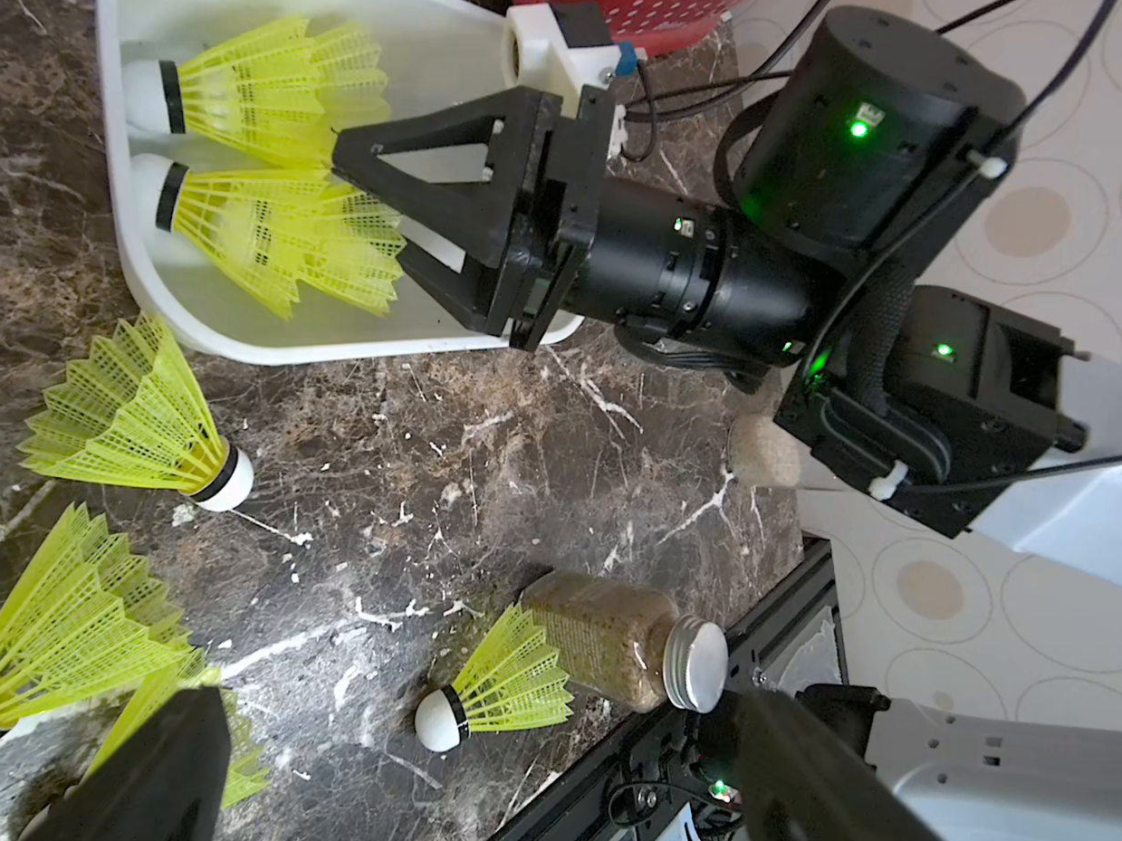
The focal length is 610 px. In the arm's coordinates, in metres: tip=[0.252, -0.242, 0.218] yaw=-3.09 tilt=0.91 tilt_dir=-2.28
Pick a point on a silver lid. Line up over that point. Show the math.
Silver lid: at (695, 654)
Spot straight below the gripper: (146, 562)
Error right in the image ≈ 0.230 m
Error up in the image ≈ -0.054 m
Image right, in the arm's axes = (cos(yaw), sin(yaw)) = (cos(-3.09), sin(-3.09)) = (-0.999, -0.052)
Image up, in the arm's axes = (-sin(yaw), cos(yaw)) = (0.052, -0.999)
Move = error right × image right + error up × image up = 0.230 × (-0.999, -0.052) + (-0.054) × (0.052, -0.999) = (-0.233, 0.042) m
Target = tip + move = (0.252, -0.242) + (-0.233, 0.042) = (0.019, -0.200) m
Distance to move = √((-0.233)² + 0.042²) = 0.237 m
Already lined up (within 0.02 m)? 0.237 ≥ 0.02, so no
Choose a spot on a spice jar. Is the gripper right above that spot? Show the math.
Spice jar: at (641, 654)
Spot straight below the gripper: (146, 562)
Error right in the image ≈ 0.217 m
Error up in the image ≈ -0.056 m
Image right, in the arm's axes = (cos(yaw), sin(yaw)) = (cos(-3.09), sin(-3.09)) = (-0.999, -0.052)
Image up, in the arm's axes = (-sin(yaw), cos(yaw)) = (0.052, -0.999)
Move = error right × image right + error up × image up = 0.217 × (-0.999, -0.052) + (-0.056) × (0.052, -0.999) = (-0.220, 0.045) m
Target = tip + move = (0.252, -0.242) + (-0.220, 0.045) = (0.032, -0.197) m
Distance to move = √((-0.220)² + 0.045²) = 0.225 m
Lined up (within 0.02 m)? 0.225 ≥ 0.02, so no
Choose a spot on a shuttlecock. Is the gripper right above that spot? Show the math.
Shuttlecock: at (508, 692)
Spot straight below the gripper: (146, 562)
Error right in the image ≈ 0.169 m
Error up in the image ≈ -0.075 m
Image right, in the arm's axes = (cos(yaw), sin(yaw)) = (cos(-3.09), sin(-3.09)) = (-0.999, -0.052)
Image up, in the arm's axes = (-sin(yaw), cos(yaw)) = (0.052, -0.999)
Move = error right × image right + error up × image up = 0.169 × (-0.999, -0.052) + (-0.075) × (0.052, -0.999) = (-0.173, 0.066) m
Target = tip + move = (0.252, -0.242) + (-0.173, 0.066) = (0.079, -0.176) m
Distance to move = √((-0.173)² + 0.066²) = 0.185 m
Lined up (within 0.02 m)? 0.185 ≥ 0.02, so no
